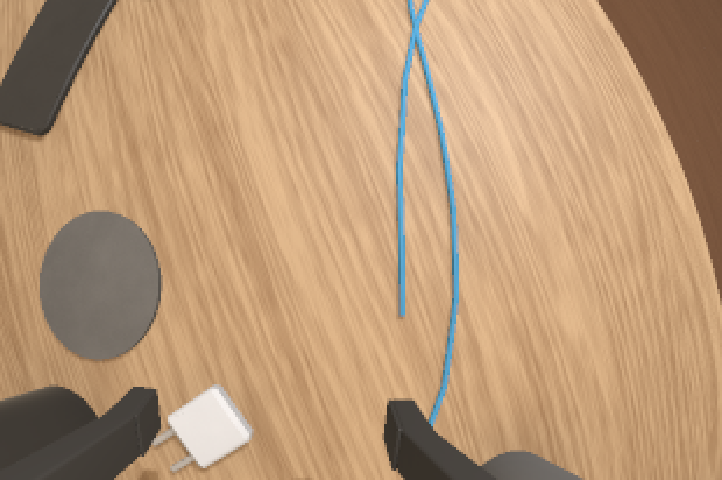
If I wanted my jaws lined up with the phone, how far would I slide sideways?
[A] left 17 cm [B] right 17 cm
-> [A]
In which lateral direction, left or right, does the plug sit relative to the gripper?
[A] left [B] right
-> [A]
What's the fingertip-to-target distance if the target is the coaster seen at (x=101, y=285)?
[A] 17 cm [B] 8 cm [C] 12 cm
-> [A]
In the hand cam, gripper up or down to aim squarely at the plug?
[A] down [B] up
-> [A]
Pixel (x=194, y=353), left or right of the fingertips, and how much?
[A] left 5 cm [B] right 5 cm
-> [A]
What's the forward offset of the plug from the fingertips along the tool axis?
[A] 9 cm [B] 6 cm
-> [A]
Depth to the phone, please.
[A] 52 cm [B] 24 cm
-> [B]
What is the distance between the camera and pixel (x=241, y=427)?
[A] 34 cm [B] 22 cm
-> [B]
